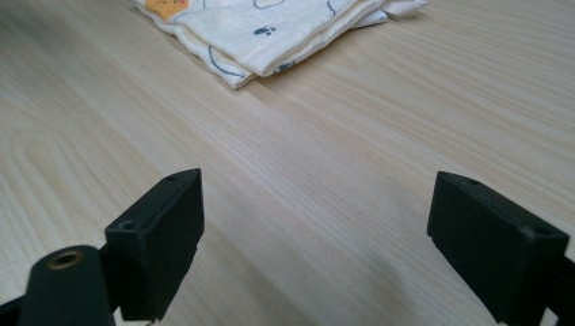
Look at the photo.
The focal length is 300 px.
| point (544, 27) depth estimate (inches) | 8.3 |
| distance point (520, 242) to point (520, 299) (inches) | 0.5 |
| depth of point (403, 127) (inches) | 6.3 |
